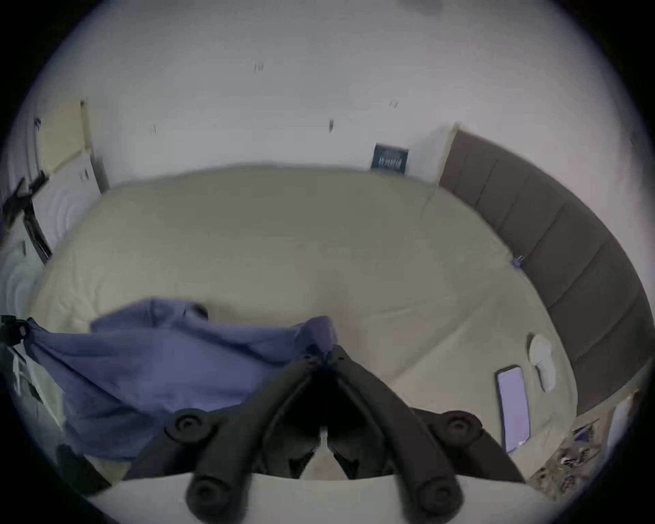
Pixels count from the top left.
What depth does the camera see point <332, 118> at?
0.704 metres
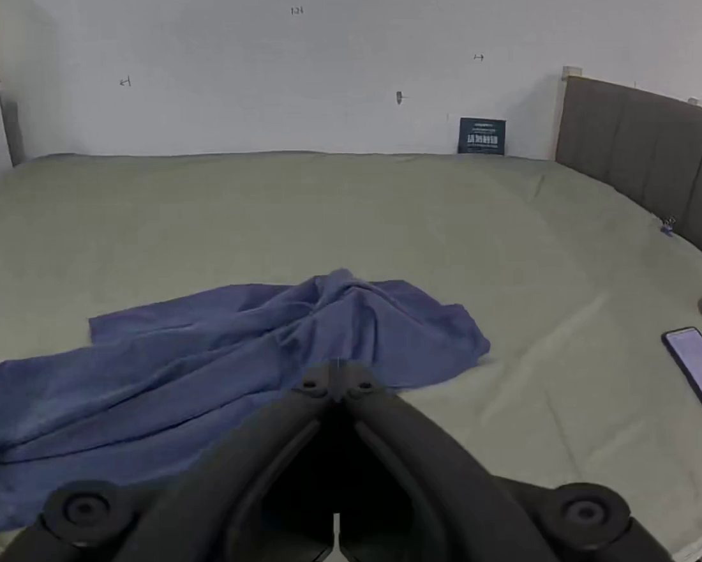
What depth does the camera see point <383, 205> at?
0.756 metres
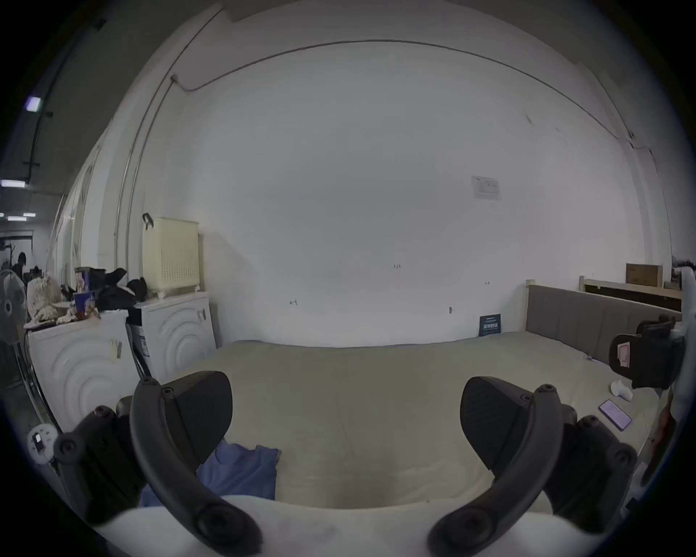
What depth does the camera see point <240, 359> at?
0.943 metres
